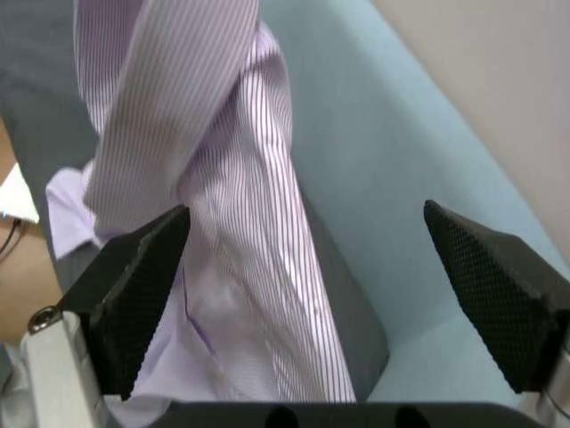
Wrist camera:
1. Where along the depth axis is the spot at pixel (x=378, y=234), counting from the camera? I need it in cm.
Approximately 72.5 cm
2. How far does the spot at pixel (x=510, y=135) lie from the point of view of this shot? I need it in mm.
Approximately 555 mm
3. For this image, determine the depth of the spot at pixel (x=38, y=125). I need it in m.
Approximately 0.505 m
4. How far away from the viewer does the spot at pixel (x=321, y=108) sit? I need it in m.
Approximately 0.771 m
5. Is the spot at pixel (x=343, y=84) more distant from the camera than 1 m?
No
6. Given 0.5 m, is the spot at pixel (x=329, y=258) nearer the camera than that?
No
